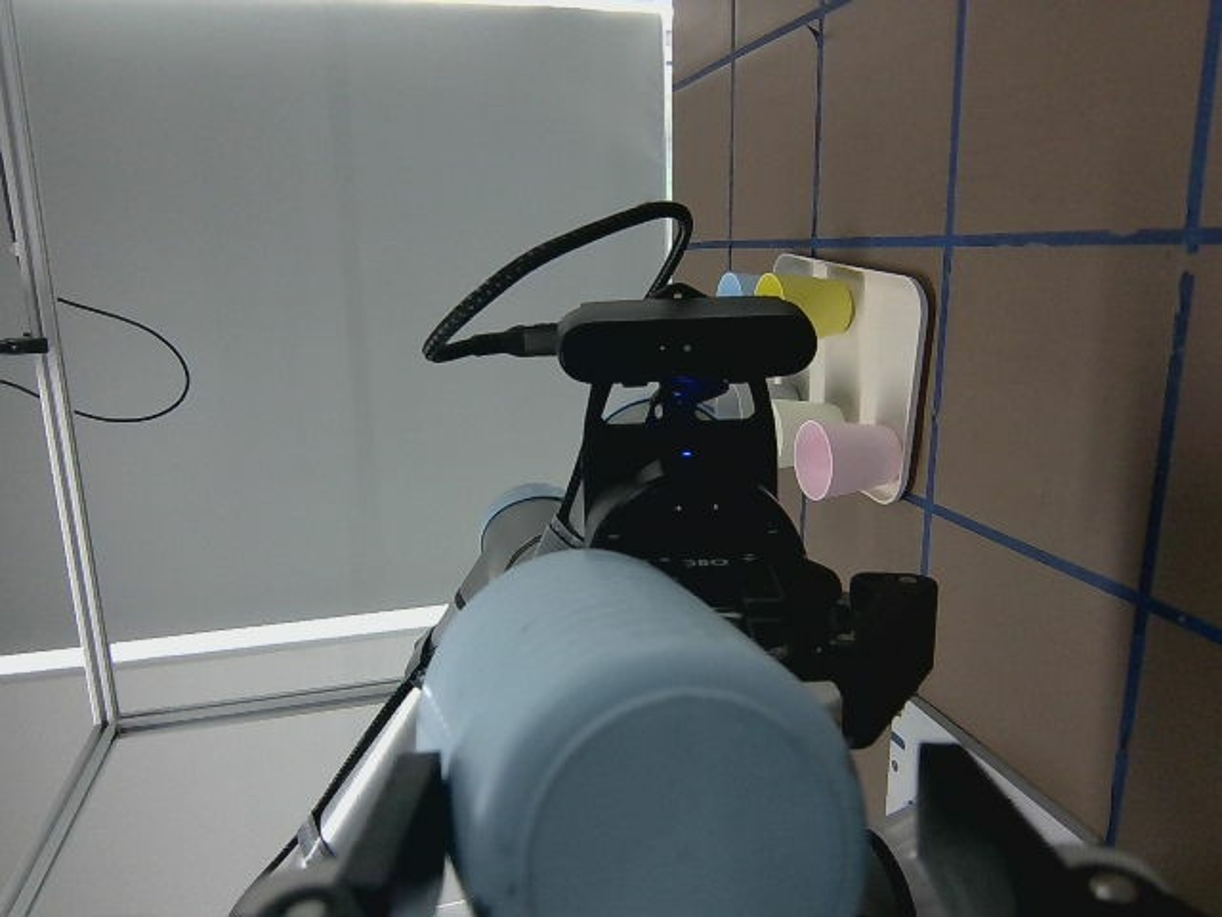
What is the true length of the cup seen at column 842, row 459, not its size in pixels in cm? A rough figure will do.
around 10 centimeters
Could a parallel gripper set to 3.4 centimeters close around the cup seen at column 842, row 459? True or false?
false
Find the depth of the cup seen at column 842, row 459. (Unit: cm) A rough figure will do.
around 83 centimeters
